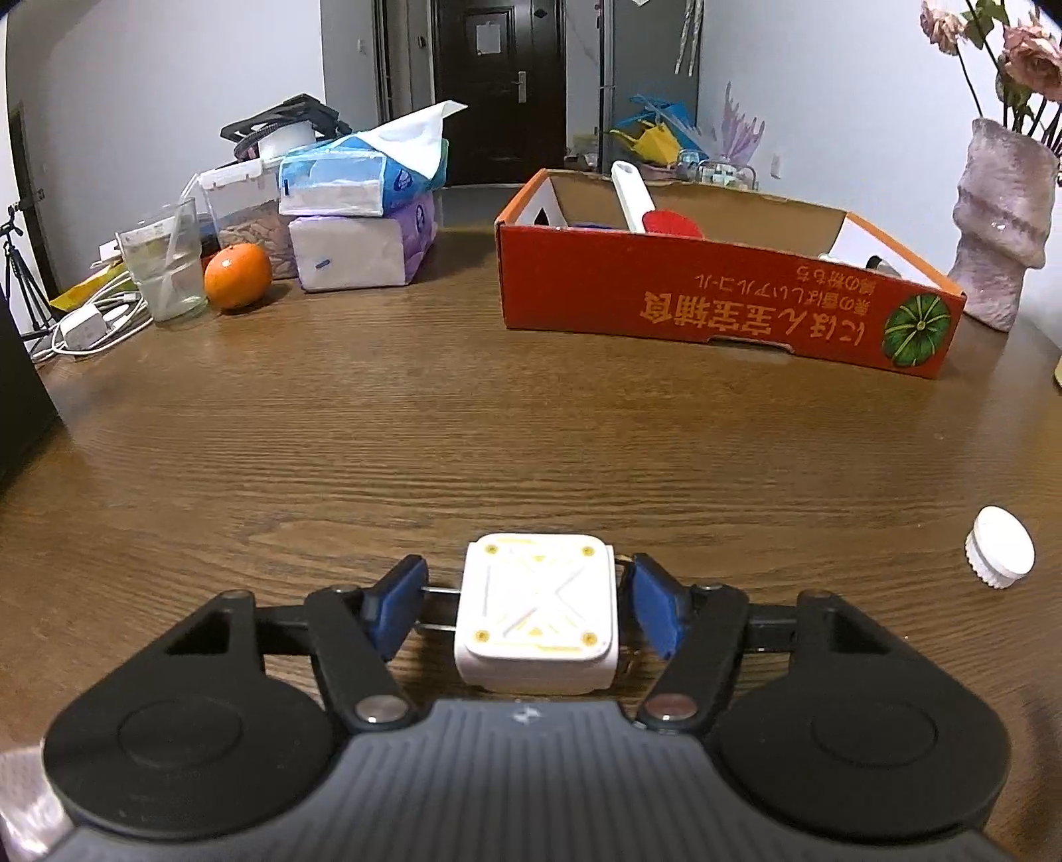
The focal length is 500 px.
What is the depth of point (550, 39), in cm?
326.2
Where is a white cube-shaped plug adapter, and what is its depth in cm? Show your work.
Position in the image: (536, 612)
Endpoints: (458, 612), (616, 615)
Size in pixels = √((616 - 458)² + (615 - 612)²) = 158 px
Physical size ≈ 4.0 cm
Distance from the camera = focal length × physical size / size in pixels = 500 × 4.0 / 158 = 12.7 cm
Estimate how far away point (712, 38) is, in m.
1.81
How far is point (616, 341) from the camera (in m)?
0.30
